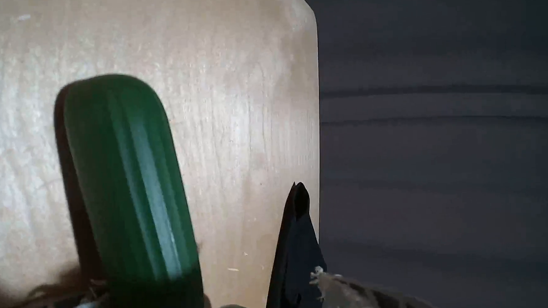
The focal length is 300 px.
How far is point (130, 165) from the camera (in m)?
0.08
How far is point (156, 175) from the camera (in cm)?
8.5
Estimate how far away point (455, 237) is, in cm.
83.1
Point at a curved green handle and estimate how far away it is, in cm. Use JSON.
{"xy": [121, 148], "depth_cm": 8.0}
